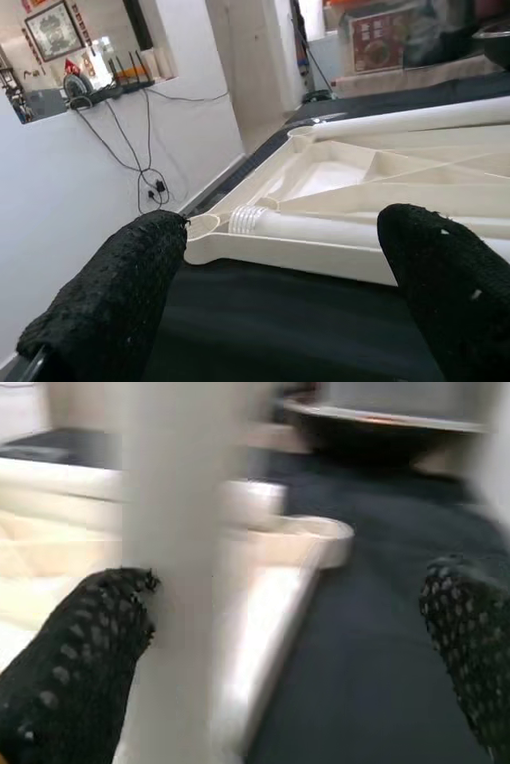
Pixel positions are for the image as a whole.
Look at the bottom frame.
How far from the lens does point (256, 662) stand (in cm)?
26.8

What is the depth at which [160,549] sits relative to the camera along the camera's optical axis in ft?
0.33

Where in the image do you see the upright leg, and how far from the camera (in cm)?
[175, 514], 9.9 cm

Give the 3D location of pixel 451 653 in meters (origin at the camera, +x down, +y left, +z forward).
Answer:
(0.015, -0.037, 0.087)

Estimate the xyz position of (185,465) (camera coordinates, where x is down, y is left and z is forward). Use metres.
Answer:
(-0.023, 0.015, 0.096)

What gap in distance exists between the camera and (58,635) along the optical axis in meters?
0.07

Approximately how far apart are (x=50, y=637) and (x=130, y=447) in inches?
1.81

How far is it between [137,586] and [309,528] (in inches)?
15.34

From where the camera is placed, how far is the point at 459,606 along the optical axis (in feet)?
0.28

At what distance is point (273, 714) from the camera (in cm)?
27.7

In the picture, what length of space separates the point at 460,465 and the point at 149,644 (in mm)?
851

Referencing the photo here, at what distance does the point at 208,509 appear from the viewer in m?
0.10

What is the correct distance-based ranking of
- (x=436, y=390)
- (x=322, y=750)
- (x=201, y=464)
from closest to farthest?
(x=201, y=464) → (x=322, y=750) → (x=436, y=390)

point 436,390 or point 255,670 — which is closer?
point 255,670

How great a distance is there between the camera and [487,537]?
1.840 feet

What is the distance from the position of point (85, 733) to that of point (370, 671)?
27.8 centimetres

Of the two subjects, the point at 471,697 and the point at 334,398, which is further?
the point at 334,398

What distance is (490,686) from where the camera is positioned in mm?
75
